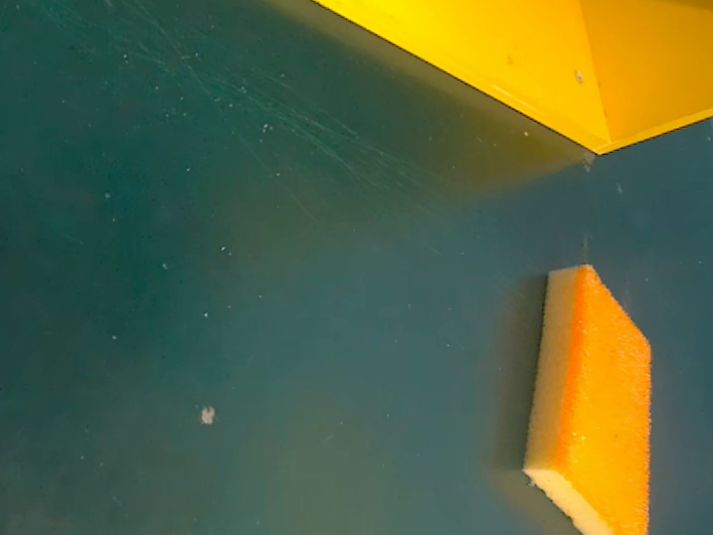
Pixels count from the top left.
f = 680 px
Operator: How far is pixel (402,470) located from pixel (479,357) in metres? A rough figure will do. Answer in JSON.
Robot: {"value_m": 0.08}
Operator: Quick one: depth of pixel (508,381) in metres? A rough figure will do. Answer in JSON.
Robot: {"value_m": 0.36}
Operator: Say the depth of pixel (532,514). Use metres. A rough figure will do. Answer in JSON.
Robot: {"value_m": 0.35}
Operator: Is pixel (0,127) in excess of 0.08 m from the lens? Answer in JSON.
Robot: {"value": true}
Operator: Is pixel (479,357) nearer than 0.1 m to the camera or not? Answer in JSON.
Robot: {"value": false}
